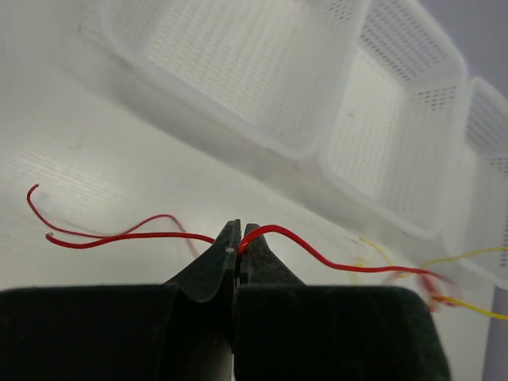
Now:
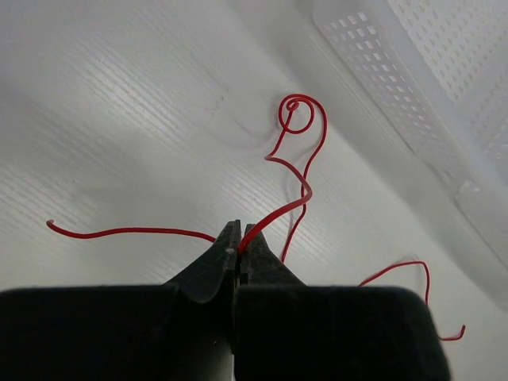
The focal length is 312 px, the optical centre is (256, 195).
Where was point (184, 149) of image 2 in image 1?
[62, 177]
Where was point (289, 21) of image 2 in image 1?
[118, 77]
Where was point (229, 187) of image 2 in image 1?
[105, 196]
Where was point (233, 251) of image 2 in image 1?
on the gripper
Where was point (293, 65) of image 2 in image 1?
[130, 104]
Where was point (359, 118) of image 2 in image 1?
[194, 128]
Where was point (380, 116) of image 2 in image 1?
[210, 123]
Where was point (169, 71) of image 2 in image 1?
[36, 128]
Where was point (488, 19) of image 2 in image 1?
[271, 44]
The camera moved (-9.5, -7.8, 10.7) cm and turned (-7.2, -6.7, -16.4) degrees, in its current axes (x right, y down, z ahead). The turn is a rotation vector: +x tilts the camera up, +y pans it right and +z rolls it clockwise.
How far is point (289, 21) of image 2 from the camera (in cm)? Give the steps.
Same point in image 1: (118, 77)
Lens distortion: small
With the camera's turn undone = (118, 77) rotated by (7.2, 6.7, 16.4) degrees = (197, 5)
Parallax in x = 197 − 289 = -92 px
Pixels from centre = 197 − 256 = -59 px
Depth = (focal length × move right − pixels from centre × move ahead) ÷ parallax = (312 × (-9.5) − (-59) × 10.7) ÷ (-92) = (-2964 − (-631.3)) ÷ (-92) = -2332.7 ÷ (-92) = 25.4 cm
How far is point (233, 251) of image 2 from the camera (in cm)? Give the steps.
Same point in image 1: it moves with the camera, so can't triangulate
Depth by eye ≈ 10.5 cm
